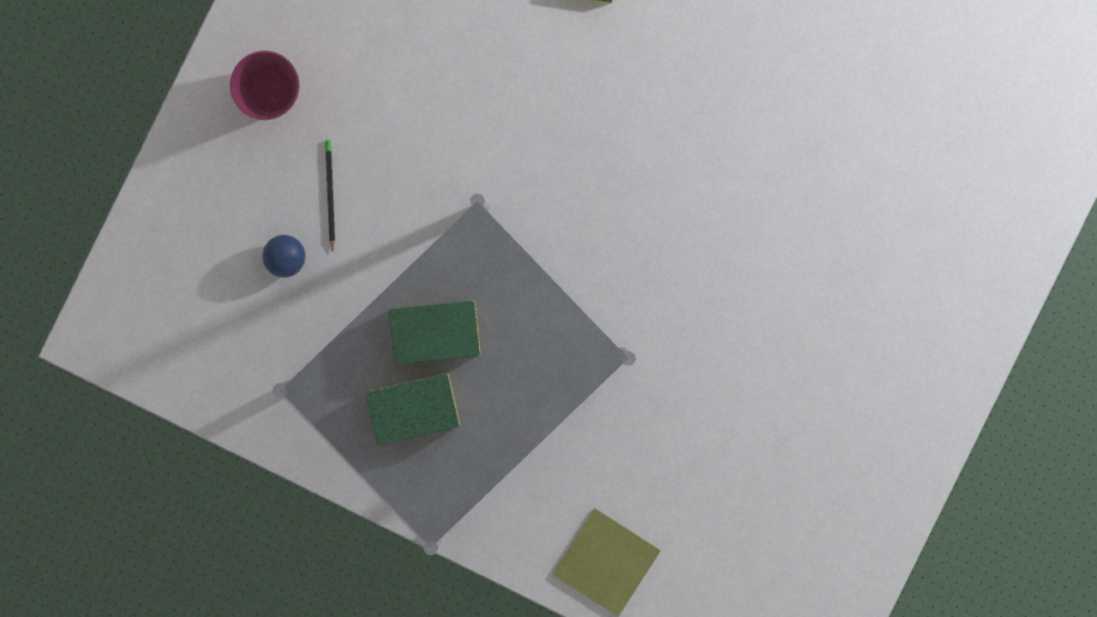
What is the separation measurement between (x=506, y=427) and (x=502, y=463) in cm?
4.4

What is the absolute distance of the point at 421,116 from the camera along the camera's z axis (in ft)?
12.603

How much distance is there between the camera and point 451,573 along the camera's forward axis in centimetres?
468.7

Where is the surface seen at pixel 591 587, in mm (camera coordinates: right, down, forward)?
(57, 368, 3838)

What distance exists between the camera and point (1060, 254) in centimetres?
384.2

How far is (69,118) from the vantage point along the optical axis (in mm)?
4684

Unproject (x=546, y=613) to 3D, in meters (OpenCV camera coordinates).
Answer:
(-0.003, 0.491, 4.688)

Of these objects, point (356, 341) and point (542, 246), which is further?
point (542, 246)

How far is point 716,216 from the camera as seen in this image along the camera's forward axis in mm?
3842

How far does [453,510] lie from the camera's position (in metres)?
3.554

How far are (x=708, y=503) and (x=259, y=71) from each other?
2.699ft

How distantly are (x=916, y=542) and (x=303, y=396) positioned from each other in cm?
86.2

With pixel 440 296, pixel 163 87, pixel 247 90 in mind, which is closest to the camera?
pixel 440 296

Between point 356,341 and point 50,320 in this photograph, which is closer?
point 356,341

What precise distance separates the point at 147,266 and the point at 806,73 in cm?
90.7

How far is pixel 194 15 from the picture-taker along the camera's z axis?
4.683 meters

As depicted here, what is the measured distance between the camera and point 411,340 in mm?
3518
